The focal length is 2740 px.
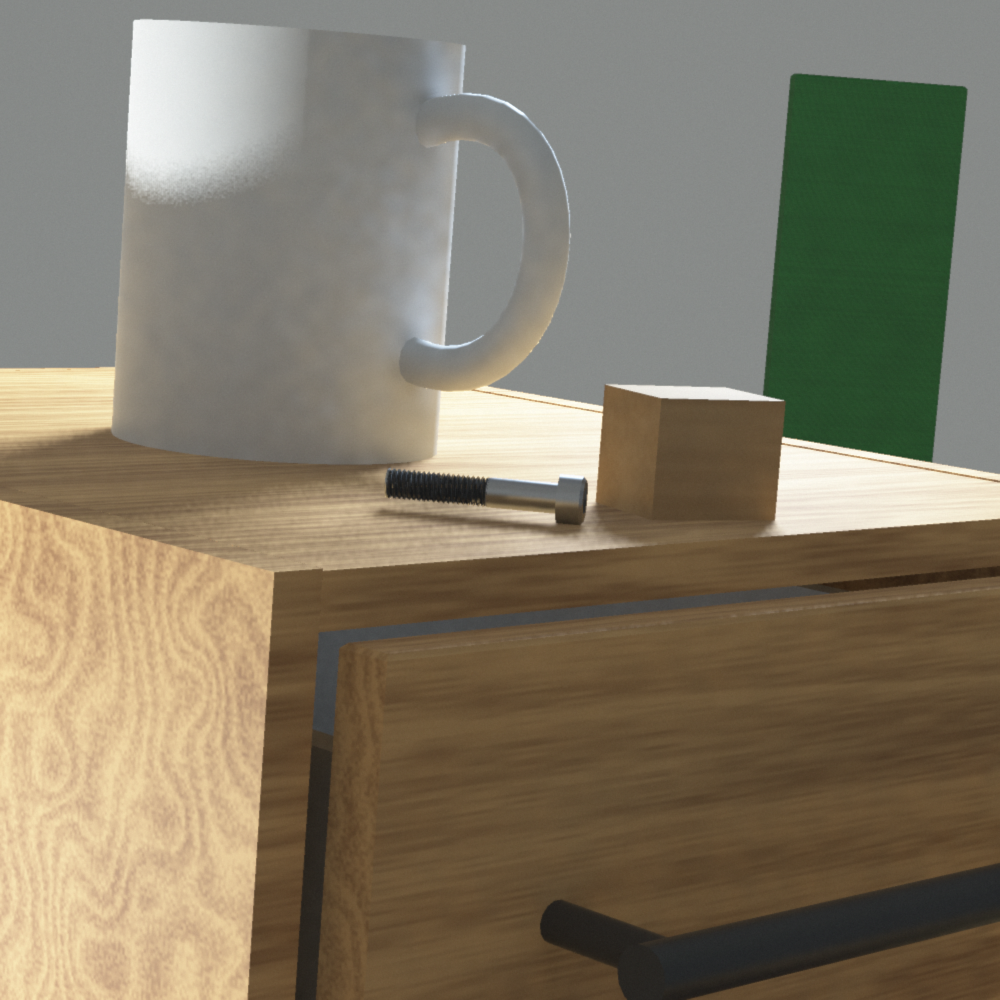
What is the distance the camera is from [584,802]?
0.482 m

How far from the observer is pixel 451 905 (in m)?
0.462

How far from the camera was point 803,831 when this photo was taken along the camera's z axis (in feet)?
1.727

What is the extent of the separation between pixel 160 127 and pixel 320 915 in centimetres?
19.7

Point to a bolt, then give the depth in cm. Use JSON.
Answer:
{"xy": [494, 492], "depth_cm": 52.0}

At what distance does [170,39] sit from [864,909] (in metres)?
0.236

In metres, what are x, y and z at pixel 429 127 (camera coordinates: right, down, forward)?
(-0.015, -0.079, 0.582)

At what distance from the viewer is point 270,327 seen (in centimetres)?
57.7

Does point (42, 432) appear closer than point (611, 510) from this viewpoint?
No

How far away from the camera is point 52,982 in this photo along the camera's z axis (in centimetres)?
48.9

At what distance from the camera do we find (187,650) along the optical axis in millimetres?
457

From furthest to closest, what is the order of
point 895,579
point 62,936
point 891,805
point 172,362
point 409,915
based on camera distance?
point 895,579 → point 172,362 → point 891,805 → point 62,936 → point 409,915

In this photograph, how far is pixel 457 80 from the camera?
0.597 metres

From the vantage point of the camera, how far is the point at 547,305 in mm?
572

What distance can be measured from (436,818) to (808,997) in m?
0.115

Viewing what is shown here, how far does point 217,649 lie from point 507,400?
1.008 feet

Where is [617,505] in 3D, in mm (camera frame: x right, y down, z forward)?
(23, 1, 547)

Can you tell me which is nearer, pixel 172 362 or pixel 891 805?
pixel 891 805

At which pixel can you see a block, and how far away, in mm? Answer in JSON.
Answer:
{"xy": [690, 452], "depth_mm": 537}
